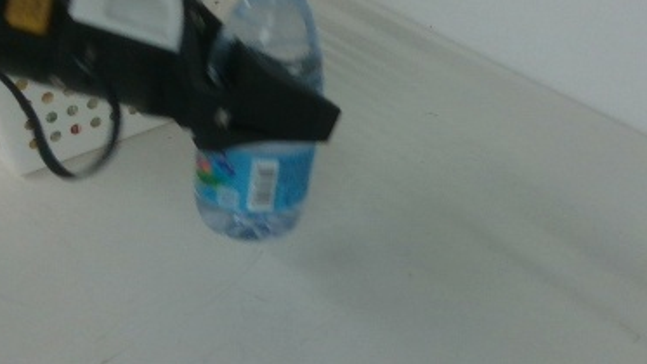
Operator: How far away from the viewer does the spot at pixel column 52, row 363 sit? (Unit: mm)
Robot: about 457mm
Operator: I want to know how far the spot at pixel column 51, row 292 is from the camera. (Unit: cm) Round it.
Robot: about 50cm
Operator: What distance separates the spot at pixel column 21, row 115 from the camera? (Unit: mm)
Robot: about 567mm
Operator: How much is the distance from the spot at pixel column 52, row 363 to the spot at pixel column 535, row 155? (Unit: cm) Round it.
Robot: about 39cm
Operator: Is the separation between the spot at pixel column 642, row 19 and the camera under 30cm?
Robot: no
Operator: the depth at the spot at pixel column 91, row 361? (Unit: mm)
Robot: about 458mm
